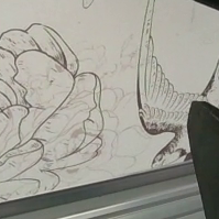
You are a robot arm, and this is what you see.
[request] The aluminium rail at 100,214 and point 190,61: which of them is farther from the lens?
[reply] The aluminium rail at 100,214.
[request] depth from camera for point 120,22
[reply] ~22 centimetres.
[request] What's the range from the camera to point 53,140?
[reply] ~26 centimetres.
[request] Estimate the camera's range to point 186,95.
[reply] ~28 centimetres.
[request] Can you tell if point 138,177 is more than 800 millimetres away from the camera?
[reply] No.
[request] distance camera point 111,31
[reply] ~22 centimetres.
